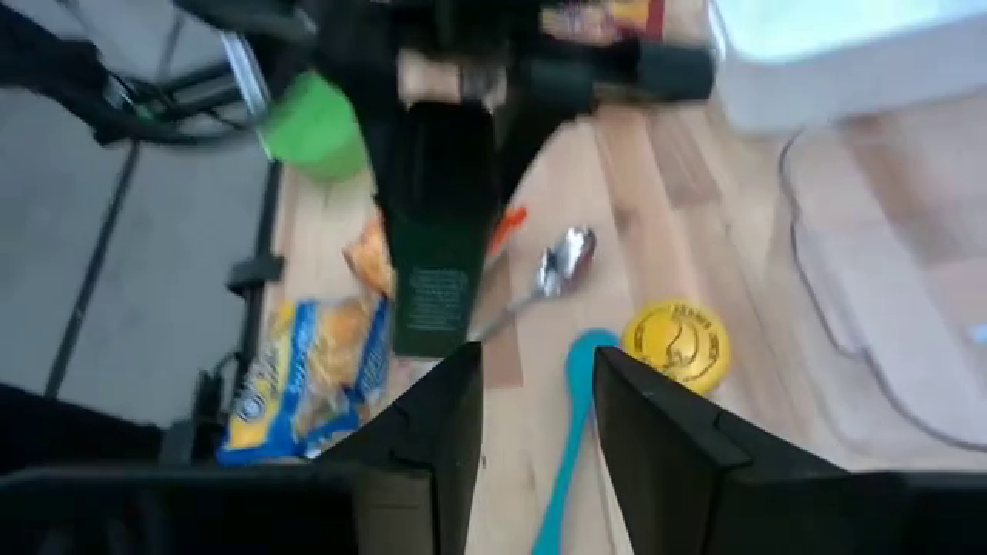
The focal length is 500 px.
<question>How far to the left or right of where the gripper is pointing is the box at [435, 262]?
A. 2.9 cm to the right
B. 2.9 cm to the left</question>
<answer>B</answer>
